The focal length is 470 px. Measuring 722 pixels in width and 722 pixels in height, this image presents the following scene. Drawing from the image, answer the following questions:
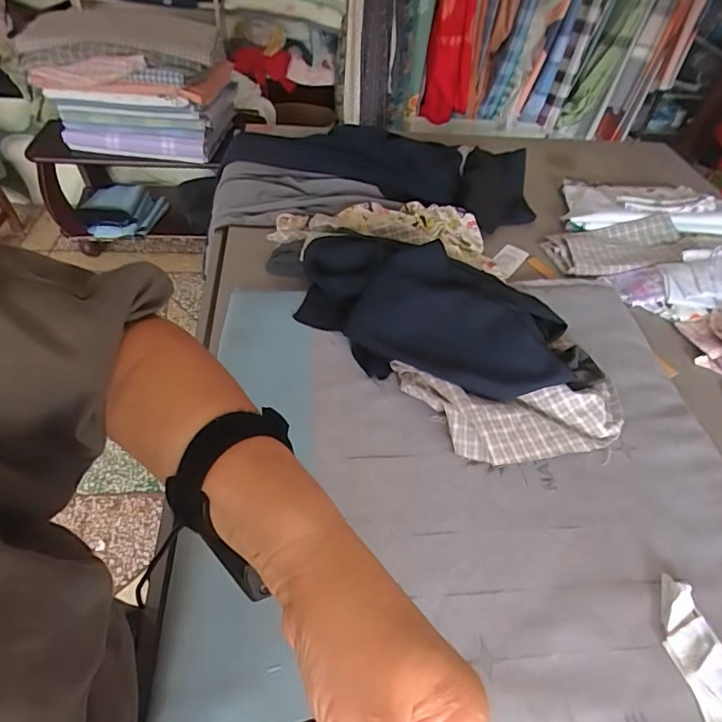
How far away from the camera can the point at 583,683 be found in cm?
45.5

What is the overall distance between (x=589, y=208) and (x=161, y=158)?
146.6 cm

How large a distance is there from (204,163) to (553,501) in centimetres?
170.4

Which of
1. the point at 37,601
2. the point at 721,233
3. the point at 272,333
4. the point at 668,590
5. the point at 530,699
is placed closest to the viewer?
the point at 37,601

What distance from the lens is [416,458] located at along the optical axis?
0.605 m

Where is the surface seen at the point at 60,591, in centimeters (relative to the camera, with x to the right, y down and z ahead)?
(-15.5, 11.9, 24.3)

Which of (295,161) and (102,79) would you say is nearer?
(295,161)

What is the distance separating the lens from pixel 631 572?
536mm

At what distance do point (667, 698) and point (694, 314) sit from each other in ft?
2.124

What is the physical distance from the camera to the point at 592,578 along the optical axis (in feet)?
1.727

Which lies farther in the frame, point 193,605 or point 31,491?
point 193,605

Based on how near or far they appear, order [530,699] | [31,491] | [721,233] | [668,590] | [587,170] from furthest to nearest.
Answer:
[587,170] → [721,233] → [668,590] → [530,699] → [31,491]

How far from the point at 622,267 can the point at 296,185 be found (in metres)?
0.684

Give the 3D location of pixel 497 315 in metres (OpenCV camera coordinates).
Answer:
(0.187, -0.062, 0.648)

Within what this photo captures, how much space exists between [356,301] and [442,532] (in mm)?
365

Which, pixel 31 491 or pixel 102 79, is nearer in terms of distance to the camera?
pixel 31 491

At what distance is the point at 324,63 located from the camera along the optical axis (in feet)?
8.187

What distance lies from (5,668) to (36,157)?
201.9 centimetres

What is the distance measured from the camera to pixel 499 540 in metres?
0.546

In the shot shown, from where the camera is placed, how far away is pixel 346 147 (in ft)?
3.448

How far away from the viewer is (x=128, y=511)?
4.485ft

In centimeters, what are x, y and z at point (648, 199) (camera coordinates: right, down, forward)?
(65.2, -36.5, 107.1)

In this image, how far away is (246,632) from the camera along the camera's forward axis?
1.508ft
